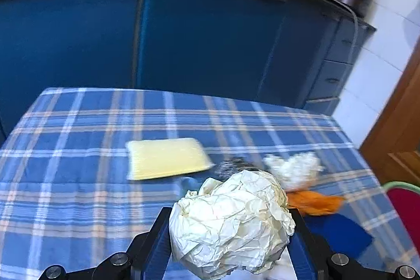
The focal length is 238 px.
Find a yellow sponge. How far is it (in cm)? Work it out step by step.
Position in the image: (168, 158)
Endpoints: (129, 161), (208, 155)
Apparent size = sqrt((208 - 129)^2 + (161 - 155)^2) = 79 px
Actual size: about 8.8 cm
Depth = focal length * actual size / apparent size = 238 * 8.8 / 79 = 26.5 cm
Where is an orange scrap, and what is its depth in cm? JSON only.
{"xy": [314, 202], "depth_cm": 22.5}
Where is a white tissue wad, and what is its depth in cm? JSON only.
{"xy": [294, 167], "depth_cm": 25.2}
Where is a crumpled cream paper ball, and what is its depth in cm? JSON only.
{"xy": [234, 227], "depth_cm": 9.0}
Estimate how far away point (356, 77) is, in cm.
125.6
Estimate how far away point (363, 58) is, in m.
1.18
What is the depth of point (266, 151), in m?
0.33
